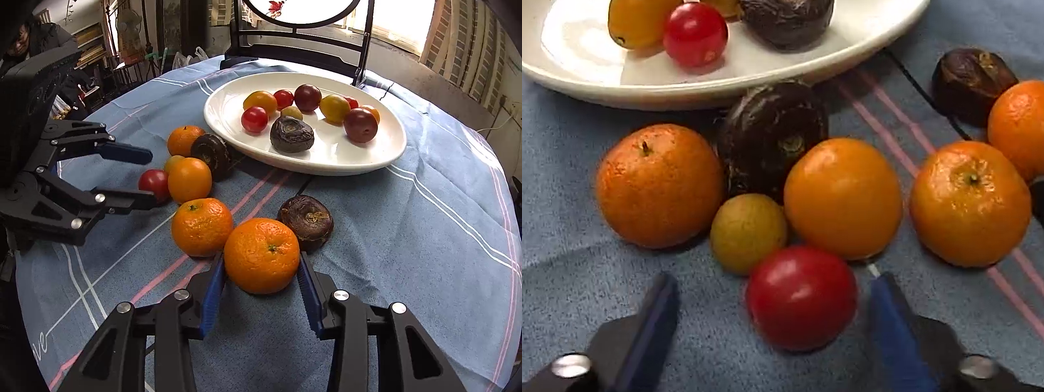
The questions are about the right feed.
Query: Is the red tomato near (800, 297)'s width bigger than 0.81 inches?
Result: yep
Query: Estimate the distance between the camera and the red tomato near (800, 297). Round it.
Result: Maybe 4 inches.
